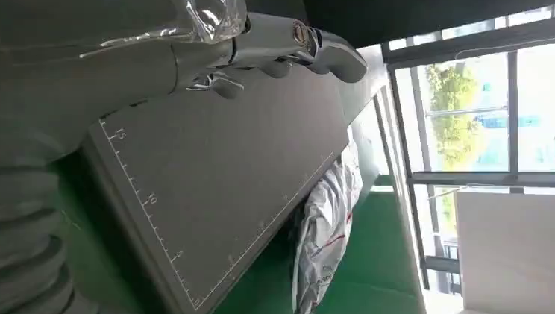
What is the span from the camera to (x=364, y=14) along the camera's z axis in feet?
1.152

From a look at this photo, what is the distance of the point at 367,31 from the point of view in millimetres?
360

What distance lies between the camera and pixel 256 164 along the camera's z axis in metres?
0.332

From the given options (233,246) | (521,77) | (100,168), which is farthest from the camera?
(521,77)

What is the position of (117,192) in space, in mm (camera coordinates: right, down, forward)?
(-109, 24, 219)

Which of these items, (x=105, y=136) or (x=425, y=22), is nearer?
(x=105, y=136)

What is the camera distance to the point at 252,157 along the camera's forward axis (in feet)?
1.076

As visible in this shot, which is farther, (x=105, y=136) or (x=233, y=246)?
(x=233, y=246)

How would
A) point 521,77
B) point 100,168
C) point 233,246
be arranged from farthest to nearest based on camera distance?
point 521,77 > point 233,246 > point 100,168

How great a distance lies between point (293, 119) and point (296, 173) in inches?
2.55

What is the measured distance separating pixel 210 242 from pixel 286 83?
19.8 centimetres

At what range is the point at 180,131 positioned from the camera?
0.263m

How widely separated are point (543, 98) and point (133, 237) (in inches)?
106.50

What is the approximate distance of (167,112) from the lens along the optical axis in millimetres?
254

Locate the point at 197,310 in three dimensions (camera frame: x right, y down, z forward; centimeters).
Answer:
(-6.7, 12.8, 26.8)

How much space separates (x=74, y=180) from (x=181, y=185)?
0.242ft

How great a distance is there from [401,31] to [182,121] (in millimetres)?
253

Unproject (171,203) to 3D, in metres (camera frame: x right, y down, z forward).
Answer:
(-0.083, 0.037, 0.253)

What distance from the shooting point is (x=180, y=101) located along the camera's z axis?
0.866ft

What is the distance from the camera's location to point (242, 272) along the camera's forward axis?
31.2 centimetres

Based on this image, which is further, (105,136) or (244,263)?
(244,263)

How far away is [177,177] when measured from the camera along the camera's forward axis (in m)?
0.259

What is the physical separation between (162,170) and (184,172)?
2.0 centimetres
